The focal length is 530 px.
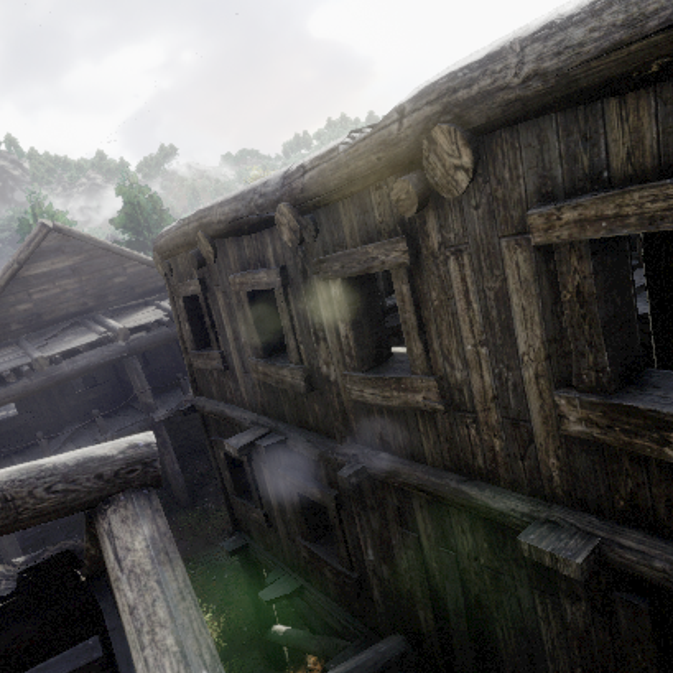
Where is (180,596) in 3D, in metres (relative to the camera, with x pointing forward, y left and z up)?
(3.23, 1.01, -1.68)

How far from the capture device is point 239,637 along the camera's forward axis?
1131cm

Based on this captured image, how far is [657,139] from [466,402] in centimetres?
211

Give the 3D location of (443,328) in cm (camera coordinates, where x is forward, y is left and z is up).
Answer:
(406, -80, 5)

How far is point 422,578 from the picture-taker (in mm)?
5133

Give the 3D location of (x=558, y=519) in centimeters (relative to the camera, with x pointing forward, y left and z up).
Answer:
(357, -150, -125)

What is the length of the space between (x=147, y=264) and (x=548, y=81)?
1687 cm

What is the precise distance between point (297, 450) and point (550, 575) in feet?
11.0

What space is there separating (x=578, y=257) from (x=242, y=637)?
11541mm

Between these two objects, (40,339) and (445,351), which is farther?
(40,339)

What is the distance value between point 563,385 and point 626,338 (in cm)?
44

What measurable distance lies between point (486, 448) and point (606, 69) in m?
2.54

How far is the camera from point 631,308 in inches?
125

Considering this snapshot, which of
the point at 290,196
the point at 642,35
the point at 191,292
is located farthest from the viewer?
the point at 191,292

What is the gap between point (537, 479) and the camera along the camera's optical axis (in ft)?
12.2

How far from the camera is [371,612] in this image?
254 inches

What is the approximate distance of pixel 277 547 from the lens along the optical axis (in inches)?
331

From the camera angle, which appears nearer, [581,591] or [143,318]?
[581,591]

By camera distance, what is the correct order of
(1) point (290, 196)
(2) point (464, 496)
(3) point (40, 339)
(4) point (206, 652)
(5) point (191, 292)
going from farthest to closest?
(3) point (40, 339)
(5) point (191, 292)
(1) point (290, 196)
(2) point (464, 496)
(4) point (206, 652)

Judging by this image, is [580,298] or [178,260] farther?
[178,260]

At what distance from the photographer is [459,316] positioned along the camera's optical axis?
3.89 metres

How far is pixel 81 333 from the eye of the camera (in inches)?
608

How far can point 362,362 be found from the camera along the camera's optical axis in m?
5.02
